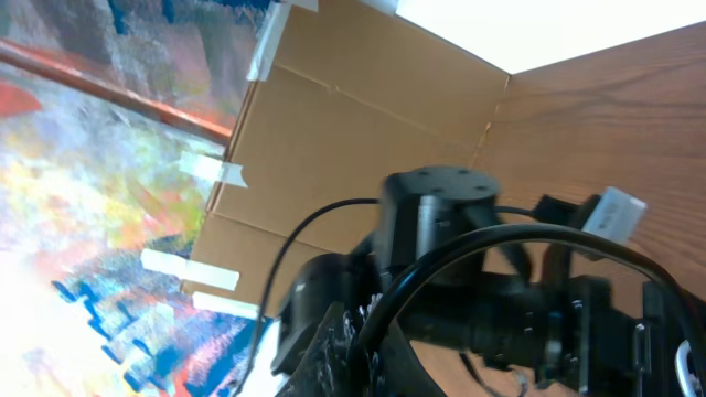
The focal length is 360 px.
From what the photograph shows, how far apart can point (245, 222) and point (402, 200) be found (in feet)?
2.38

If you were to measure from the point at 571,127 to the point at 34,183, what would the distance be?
1.12 m

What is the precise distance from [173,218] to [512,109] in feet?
2.83

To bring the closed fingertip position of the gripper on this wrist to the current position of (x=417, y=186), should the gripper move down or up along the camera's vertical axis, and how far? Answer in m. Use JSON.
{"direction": "up", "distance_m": 0.041}

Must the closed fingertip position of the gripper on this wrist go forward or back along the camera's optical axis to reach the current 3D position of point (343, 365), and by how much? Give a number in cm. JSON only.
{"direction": "back", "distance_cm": 3.3}

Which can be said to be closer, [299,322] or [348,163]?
[299,322]

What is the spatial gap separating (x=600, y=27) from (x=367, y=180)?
553 millimetres

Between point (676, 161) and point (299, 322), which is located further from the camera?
point (676, 161)

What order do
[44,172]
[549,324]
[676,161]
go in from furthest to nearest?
[44,172] → [676,161] → [549,324]

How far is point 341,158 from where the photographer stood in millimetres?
892

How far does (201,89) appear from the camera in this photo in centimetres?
81.2

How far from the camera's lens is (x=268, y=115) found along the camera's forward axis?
0.84m

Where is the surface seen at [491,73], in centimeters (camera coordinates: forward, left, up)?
(93.5, -37.2, 32.3)

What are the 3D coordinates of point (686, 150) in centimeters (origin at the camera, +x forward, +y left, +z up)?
(47.6, -45.2, 6.2)

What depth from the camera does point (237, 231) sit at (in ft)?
2.87

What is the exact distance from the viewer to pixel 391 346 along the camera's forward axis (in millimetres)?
69

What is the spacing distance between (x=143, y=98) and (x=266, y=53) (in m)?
0.29

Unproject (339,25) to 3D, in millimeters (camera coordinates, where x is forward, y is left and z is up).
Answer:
(845, 25, 404)

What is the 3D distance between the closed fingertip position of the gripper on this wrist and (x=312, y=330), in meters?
0.13

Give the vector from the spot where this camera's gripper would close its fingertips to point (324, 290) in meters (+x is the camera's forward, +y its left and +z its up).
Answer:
(0.144, 0.016, -0.028)

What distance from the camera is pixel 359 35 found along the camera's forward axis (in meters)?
0.86

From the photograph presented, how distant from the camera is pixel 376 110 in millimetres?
892

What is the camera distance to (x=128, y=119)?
0.79 metres

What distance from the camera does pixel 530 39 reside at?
748 mm

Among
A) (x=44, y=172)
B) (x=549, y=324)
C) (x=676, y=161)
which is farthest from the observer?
(x=44, y=172)

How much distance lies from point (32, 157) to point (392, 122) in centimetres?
81.0

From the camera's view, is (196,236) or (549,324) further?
(196,236)
